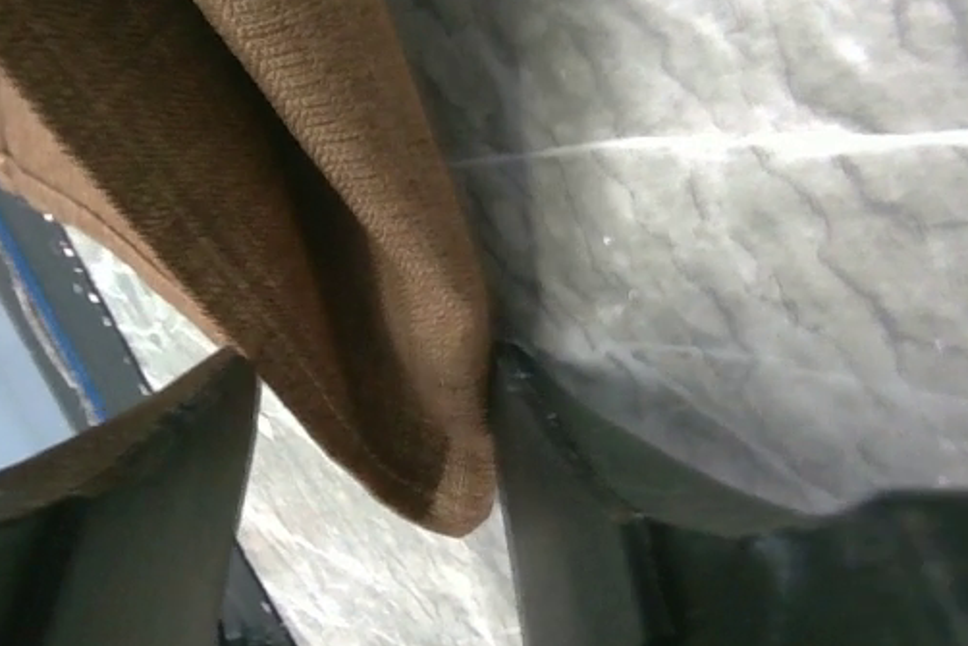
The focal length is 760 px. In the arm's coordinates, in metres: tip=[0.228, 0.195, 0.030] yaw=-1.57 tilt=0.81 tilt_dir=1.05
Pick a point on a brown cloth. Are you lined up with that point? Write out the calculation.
Brown cloth: at (124, 70)
Going straight down, the gripper lands at: (371, 361)
Error right in the image ≈ -0.016 m
Error up in the image ≈ 0.061 m
Image right, in the arm's axes = (cos(yaw), sin(yaw)) = (cos(-1.57), sin(-1.57)) = (0.001, -1.000)
Image up, in the arm's axes = (-sin(yaw), cos(yaw)) = (1.000, 0.001)
Move = error right × image right + error up × image up = -0.016 × (0.001, -1.000) + 0.061 × (1.000, 0.001) = (0.061, 0.016) m
Goal = tip + move = (0.228, 0.195) + (0.061, 0.016) = (0.289, 0.211) m
Length of the move = √(0.061² + 0.016²) = 0.063 m
Lined up (within 0.02 m)? 0.063 ≥ 0.02, so no
